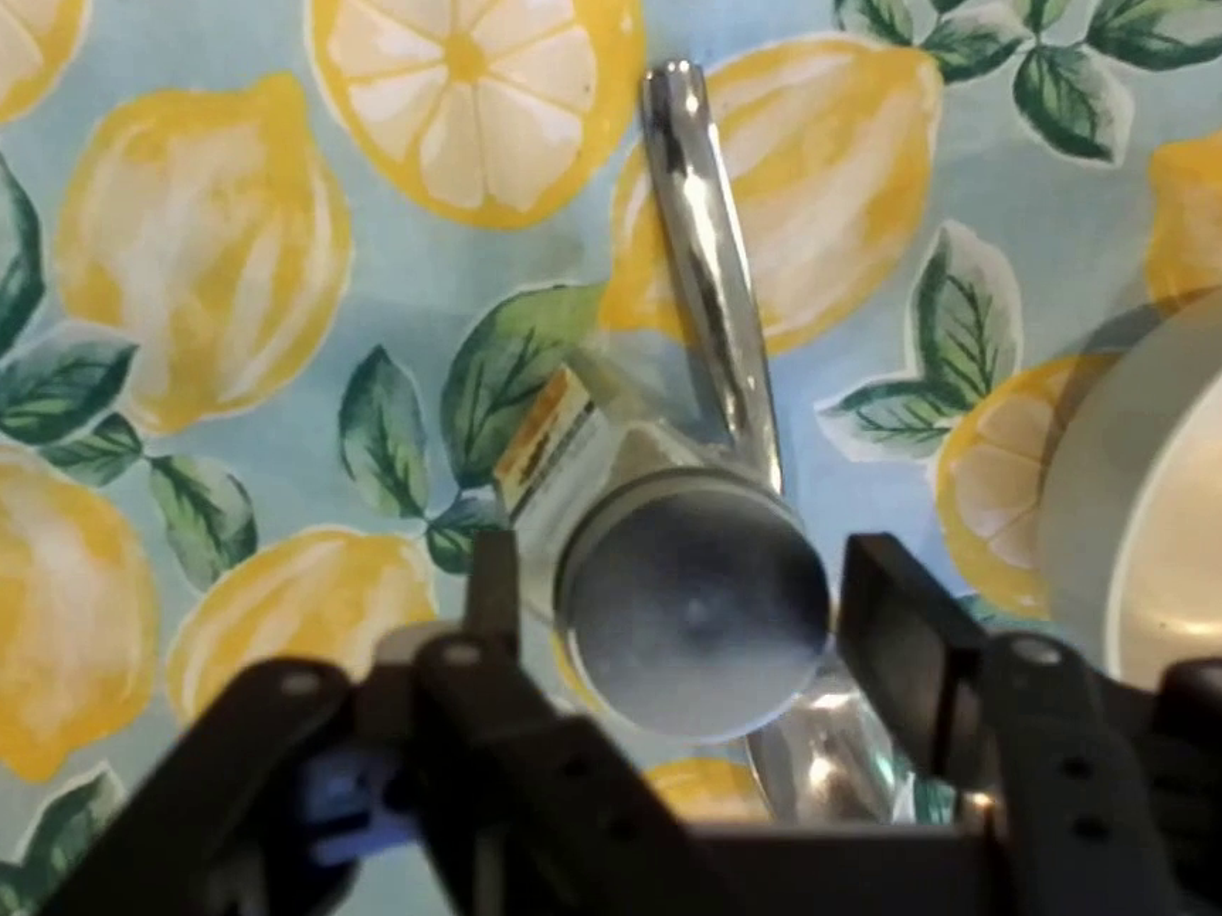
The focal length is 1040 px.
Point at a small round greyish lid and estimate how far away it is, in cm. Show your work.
Pixel: (695, 596)
Edge pixels: (632, 483), (754, 728)
Span in pixels = sqrt((754 - 632)^2 + (728 - 483)^2) = 274 px
Physical span: about 4.5 cm
Depth = focal length * physical span / span in pixels = 1040 * 4.5 / 274 = 17.1 cm
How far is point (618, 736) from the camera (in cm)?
28.7
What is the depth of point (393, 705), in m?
0.12
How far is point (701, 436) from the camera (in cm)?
26.1
